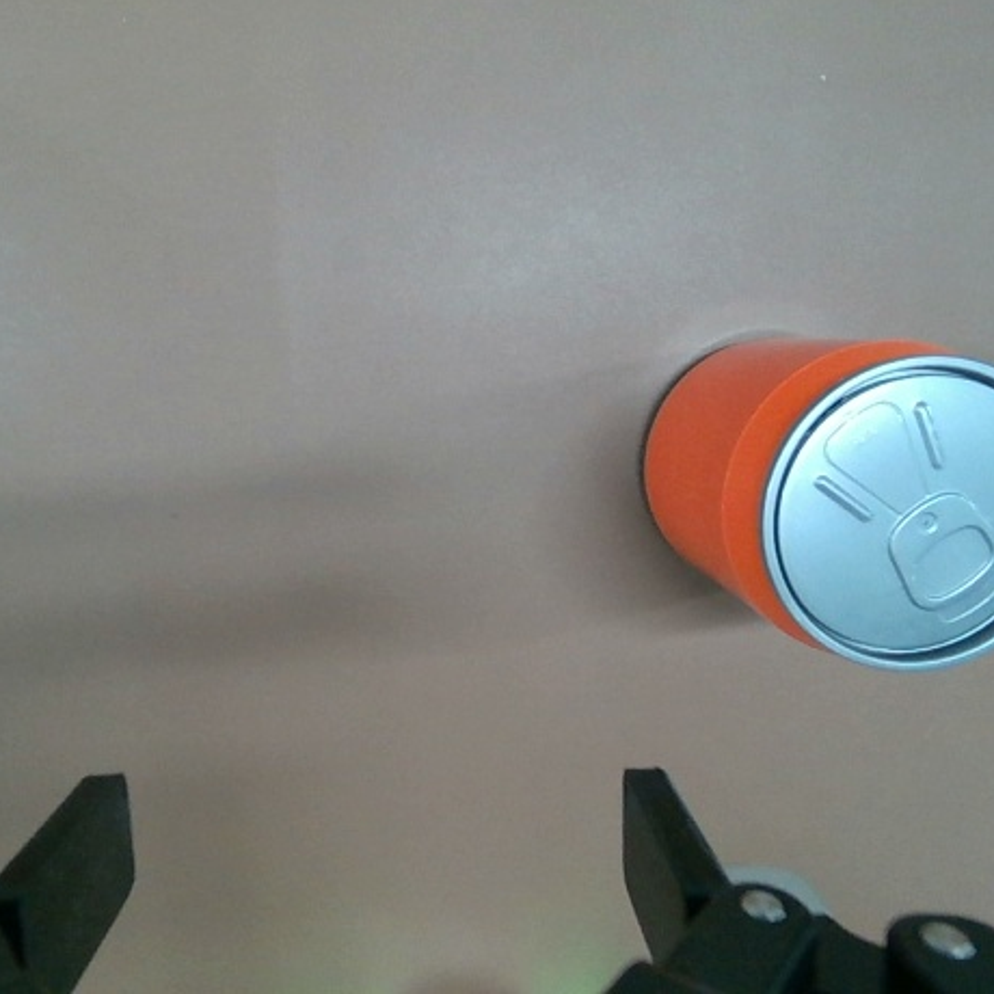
whats the distance gripper tips -> the can
(Unit: millimeters)
356
